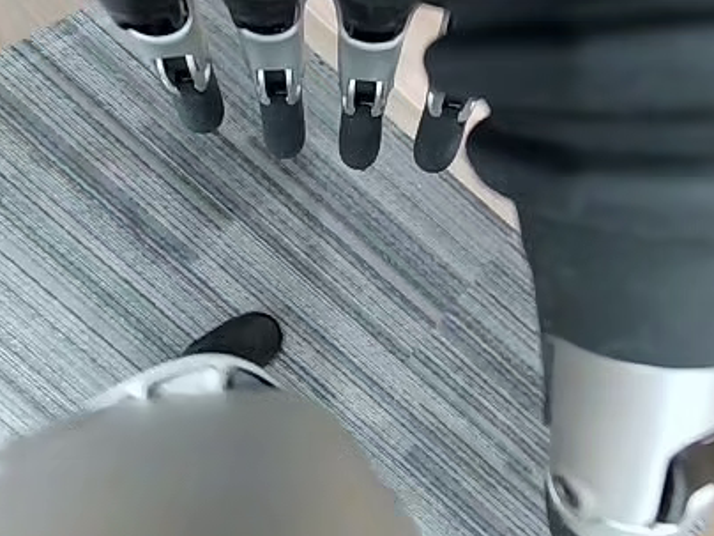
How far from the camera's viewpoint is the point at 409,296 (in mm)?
644

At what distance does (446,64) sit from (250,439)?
13.6 centimetres

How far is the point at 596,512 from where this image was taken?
7.4 centimetres

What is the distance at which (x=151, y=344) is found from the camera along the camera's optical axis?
0.59 metres

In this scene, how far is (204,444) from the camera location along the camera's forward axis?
162mm

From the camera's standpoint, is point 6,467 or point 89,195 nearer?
point 6,467

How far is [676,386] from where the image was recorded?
0.200 feet

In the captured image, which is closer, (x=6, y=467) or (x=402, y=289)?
(x=6, y=467)

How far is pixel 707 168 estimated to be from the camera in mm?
50

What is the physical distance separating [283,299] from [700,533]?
51.7 cm

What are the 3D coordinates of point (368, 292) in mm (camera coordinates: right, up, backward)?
(12, -28, -638)

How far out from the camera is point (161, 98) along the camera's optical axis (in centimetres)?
63.4

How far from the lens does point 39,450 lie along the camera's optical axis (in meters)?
0.15

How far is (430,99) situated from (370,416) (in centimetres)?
50.8

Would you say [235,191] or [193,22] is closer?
[193,22]

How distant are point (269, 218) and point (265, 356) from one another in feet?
0.52

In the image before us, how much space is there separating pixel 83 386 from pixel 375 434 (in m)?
0.32

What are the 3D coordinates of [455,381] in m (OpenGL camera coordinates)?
(0.111, -0.130, -0.638)

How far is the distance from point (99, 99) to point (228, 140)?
0.15m

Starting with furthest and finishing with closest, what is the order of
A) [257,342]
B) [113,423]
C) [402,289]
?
[402,289], [257,342], [113,423]

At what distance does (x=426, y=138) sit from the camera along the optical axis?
0.17 meters

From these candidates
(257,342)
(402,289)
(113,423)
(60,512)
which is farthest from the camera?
(402,289)

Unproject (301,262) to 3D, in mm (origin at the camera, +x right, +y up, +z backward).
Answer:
(-65, 6, -631)
